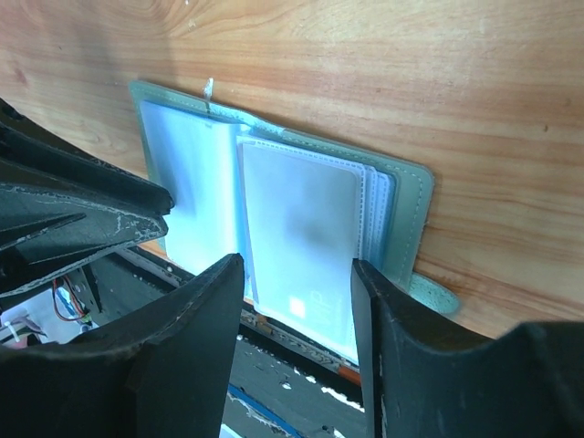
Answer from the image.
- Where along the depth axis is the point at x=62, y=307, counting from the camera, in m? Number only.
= 0.516
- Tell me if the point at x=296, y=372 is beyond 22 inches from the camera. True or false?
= False
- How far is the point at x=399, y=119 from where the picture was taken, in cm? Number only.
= 12.1
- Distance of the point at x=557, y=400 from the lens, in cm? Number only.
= 3.0
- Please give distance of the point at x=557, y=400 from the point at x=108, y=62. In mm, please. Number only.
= 241
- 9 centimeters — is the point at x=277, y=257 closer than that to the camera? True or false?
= False
